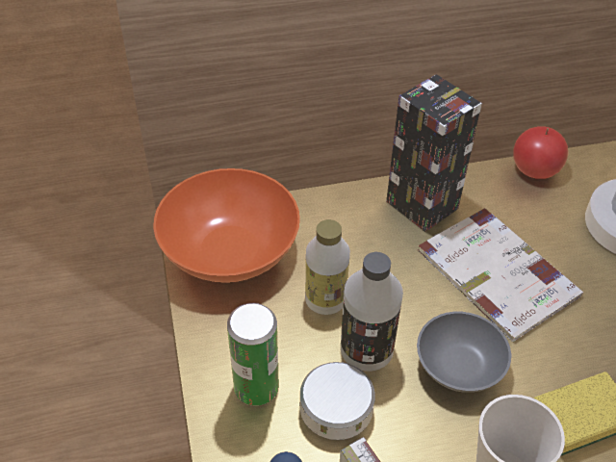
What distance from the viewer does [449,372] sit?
949 millimetres

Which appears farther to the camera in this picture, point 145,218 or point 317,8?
point 145,218

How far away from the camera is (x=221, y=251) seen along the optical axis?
1.071 m

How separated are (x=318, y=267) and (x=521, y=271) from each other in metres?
0.288

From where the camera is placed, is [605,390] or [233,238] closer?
[605,390]

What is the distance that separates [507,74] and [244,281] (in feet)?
2.348

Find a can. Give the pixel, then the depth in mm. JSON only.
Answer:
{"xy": [254, 353], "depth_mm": 834}

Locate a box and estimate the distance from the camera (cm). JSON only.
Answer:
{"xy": [431, 150], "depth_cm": 100.2}

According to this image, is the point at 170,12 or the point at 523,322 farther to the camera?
the point at 170,12

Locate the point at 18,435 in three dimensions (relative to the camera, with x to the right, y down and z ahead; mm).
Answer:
(-613, 434, 1685)

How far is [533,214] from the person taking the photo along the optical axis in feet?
3.704

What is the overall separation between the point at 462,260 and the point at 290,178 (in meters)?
0.557

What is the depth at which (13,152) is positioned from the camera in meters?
2.273

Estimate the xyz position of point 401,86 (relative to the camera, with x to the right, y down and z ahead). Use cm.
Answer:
(16.9, -26.1, 143.2)

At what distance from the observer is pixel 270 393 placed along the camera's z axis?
90.7 centimetres

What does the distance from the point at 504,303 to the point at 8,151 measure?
5.616 feet

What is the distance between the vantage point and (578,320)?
100.6 cm

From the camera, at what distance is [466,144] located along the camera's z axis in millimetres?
1030

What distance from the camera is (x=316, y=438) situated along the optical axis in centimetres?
89.4
